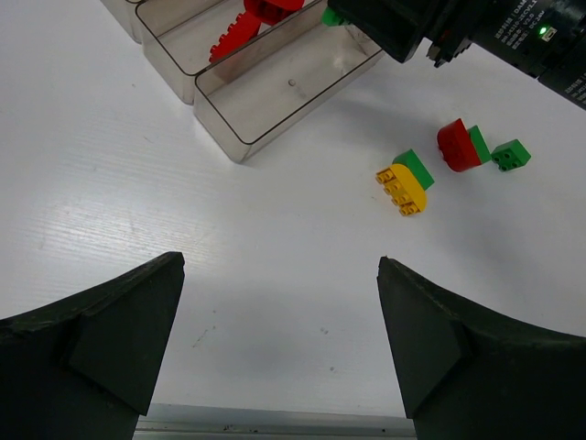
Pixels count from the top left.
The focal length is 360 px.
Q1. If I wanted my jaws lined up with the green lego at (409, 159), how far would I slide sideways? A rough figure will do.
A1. Right 14 centimetres

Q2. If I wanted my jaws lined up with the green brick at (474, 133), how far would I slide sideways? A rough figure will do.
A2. Right 23 centimetres

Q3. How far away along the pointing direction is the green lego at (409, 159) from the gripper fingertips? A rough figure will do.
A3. About 23 centimetres

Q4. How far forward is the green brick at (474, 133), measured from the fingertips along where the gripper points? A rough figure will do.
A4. About 28 centimetres

